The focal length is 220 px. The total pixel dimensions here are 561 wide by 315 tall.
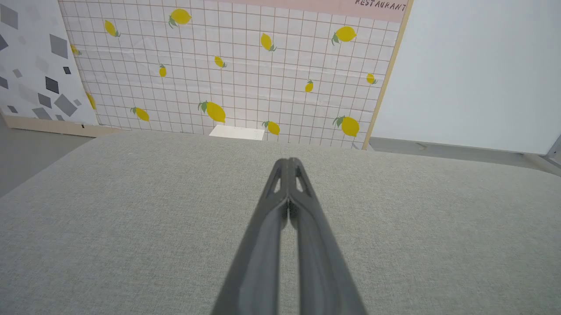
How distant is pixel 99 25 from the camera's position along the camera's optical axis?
31.37 inches

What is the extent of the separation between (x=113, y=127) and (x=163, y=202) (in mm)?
988

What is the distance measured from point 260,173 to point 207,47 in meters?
0.689

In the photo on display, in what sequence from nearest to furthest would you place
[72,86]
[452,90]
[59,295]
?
[59,295] < [72,86] < [452,90]

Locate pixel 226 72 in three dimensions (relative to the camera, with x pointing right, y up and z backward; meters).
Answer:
(-0.210, 0.313, -0.871)

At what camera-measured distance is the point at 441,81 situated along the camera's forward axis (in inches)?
40.26

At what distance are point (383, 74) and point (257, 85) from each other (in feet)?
1.648

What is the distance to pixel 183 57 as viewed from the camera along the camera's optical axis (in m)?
0.851

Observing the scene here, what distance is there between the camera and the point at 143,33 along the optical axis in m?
0.808

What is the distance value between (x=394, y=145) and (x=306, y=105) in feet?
2.111

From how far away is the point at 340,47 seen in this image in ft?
2.629

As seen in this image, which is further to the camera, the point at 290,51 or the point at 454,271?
the point at 290,51

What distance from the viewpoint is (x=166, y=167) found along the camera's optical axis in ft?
1.154

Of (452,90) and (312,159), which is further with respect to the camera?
(452,90)

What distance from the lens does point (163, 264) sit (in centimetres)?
21.5

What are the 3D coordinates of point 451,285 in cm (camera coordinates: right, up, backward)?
(18.0, -14.3, -21.4)

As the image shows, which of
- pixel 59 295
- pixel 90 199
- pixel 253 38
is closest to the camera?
pixel 59 295

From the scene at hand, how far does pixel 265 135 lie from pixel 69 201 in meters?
0.769

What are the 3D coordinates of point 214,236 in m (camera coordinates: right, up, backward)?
(-0.074, -0.101, -0.247)

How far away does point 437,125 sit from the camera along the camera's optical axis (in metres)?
1.143

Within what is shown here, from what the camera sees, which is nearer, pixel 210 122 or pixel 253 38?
pixel 253 38

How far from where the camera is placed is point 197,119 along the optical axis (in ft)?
3.242

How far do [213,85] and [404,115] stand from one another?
0.970 meters
